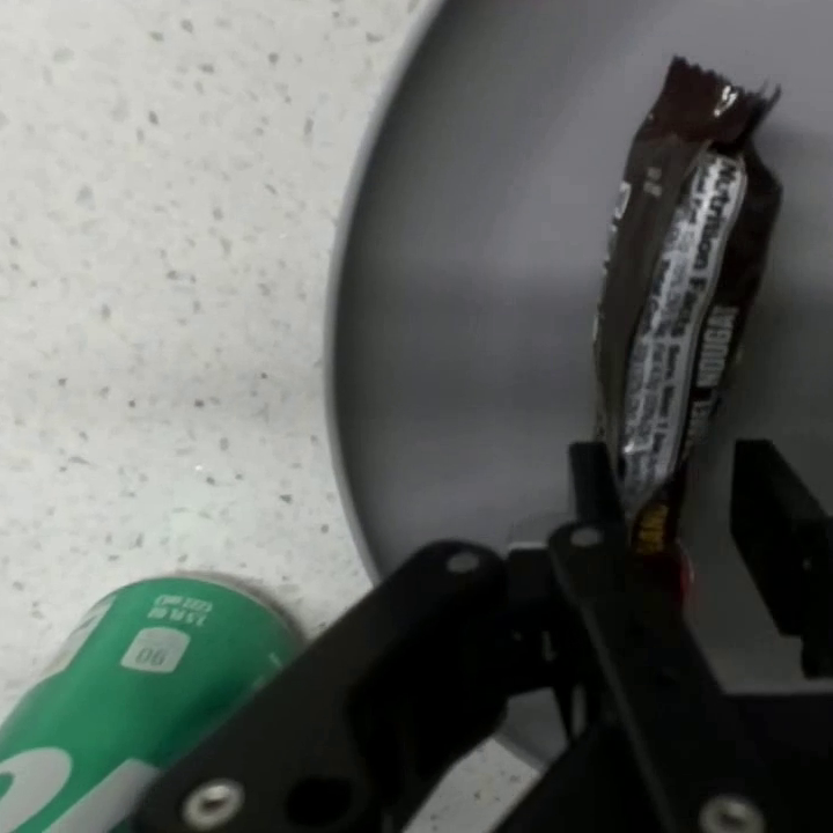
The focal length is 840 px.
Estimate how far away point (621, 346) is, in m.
0.156
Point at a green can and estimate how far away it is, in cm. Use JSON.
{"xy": [182, 643], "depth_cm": 17.9}
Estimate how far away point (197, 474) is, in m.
0.196
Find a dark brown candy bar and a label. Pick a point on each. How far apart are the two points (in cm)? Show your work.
Dark brown candy bar: pixel (701, 192), depth ≈ 14.2 cm
Label: pixel (680, 333), depth ≈ 15.4 cm
Offset across the image ≈ 2.3 cm
Depth offset = 15.4 - 14.2 = 1.2 cm
Straight-line distance = sqrt(offset across the image^2 + depth offset^2) = sqrt(2.3^2 + 1.2^2) = 2.6 cm
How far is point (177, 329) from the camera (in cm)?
18.2
